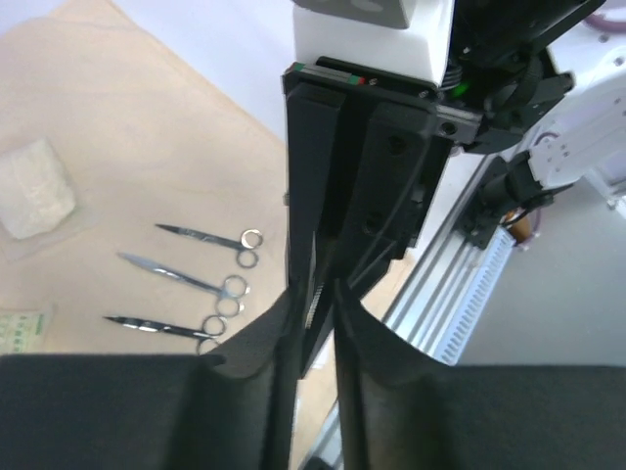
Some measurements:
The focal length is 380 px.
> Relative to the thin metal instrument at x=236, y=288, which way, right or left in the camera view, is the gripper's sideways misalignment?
Right.
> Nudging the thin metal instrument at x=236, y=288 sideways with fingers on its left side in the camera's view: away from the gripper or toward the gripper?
Toward the gripper.
